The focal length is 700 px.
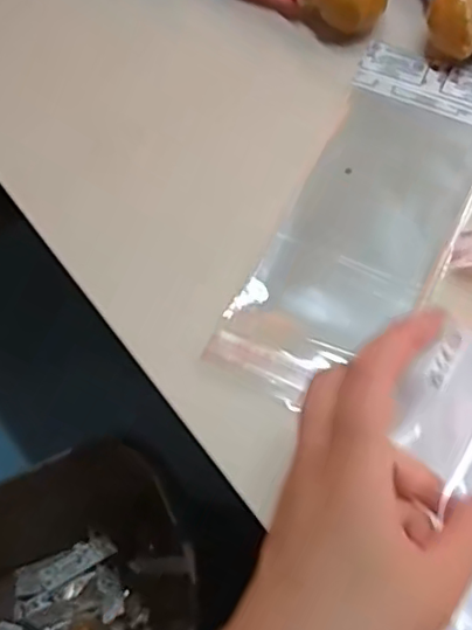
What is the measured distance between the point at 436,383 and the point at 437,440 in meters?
0.02

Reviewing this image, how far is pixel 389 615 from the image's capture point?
0.751 feet

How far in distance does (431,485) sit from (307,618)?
0.08 meters

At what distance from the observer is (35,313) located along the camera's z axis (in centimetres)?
132.6

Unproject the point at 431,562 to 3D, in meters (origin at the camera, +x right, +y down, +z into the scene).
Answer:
(0.070, 0.089, 0.235)

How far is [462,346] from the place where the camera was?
30.2 cm

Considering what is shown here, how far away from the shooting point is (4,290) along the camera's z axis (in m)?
1.29

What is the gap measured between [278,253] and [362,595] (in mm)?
593

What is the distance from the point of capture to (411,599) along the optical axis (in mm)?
230

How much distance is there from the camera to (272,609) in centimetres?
23.4

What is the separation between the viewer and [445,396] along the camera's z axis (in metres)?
0.30

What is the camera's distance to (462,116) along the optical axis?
0.43 m

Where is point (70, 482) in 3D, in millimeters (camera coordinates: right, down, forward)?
(-238, 249, 1048)

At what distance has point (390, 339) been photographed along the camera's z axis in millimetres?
249

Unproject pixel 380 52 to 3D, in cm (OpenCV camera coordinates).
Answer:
(9.4, -16.8, 45.2)

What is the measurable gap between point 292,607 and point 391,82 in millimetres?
338
